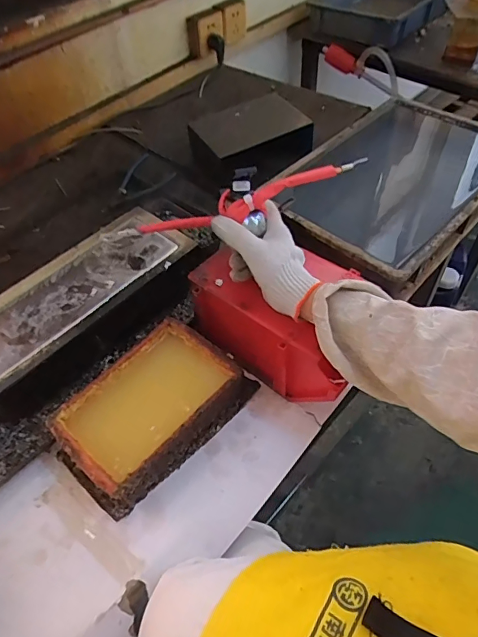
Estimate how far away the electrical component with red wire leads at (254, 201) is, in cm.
53.1
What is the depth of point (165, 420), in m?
0.510
